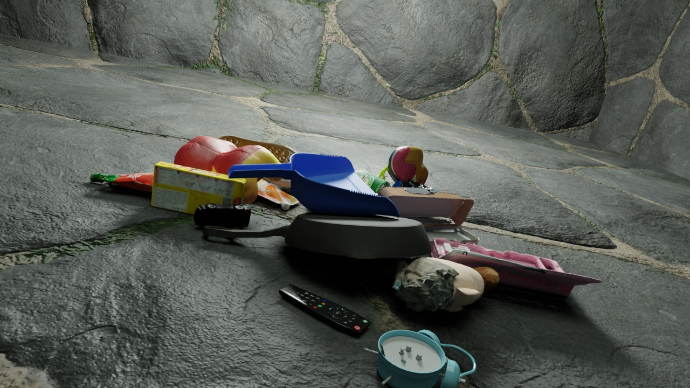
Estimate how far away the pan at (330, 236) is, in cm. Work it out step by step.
Edges: (201, 229), (430, 240)
Physical span across the line of sight ≈ 35.8 cm
Span in pixels = √((430 − 201)² + (240 − 229)²) = 229 px
Focal length ≈ 490 px
Depth = focal length × physical span / span in pixels = 490 × 35.8 / 229 = 76.6 cm
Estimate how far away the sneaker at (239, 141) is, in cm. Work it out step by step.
Edges: (219, 137), (289, 189)
Physical span across the line of sight ≈ 18.6 cm
Span in pixels = √((289 − 219)² + (189 − 137)²) = 87 px
Depth = focal length × physical span / span in pixels = 490 × 18.6 / 87 = 104.8 cm
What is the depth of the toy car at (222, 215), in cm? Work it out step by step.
Edges: (193, 215), (250, 217)
Physical span across the line of sight ≈ 9.3 cm
Span in pixels = √((250 − 193)² + (217 − 215)²) = 57 px
Depth = focal length × physical span / span in pixels = 490 × 9.3 / 57 = 79.9 cm
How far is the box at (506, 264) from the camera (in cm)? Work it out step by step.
Edges: (432, 248), (600, 282)
Physical span across the line of sight ≈ 28.3 cm
Span in pixels = √((600 − 432)² + (282 − 248)²) = 171 px
Depth = focal length × physical span / span in pixels = 490 × 28.3 / 171 = 81.1 cm
